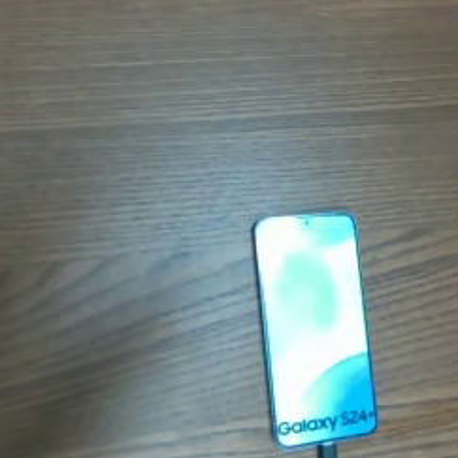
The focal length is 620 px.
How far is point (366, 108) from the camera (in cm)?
47.3
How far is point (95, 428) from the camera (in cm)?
39.3
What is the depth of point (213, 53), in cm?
44.8
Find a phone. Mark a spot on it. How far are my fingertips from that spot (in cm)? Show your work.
Where the fingertips would meet: pixel (266, 425), depth ~ 9.5 cm
Phone: pixel (306, 244), depth ~ 43.6 cm
Ahead = object depth - fingertip depth = 43.6 - 9.5 = 34.1 cm
Right of the fingertips ~ 2.5 cm
Down from the fingertips ~ -0.9 cm
Straight-line distance = sqrt(ahead**2 + right**2 + down**2) = sqrt(34.1**2 + 2.5**2 + (-0.9)**2) = 34.2 cm
